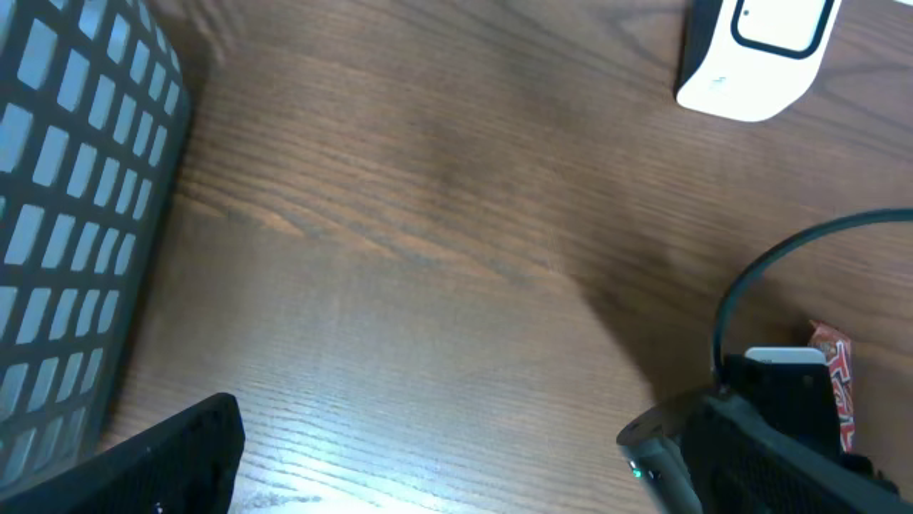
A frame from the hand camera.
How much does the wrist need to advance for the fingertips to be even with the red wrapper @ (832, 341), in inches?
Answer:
Around 9.7 inches
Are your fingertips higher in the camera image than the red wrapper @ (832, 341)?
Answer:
No
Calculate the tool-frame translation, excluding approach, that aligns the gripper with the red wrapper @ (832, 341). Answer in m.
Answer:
Right 0.313 metres / down 0.161 metres
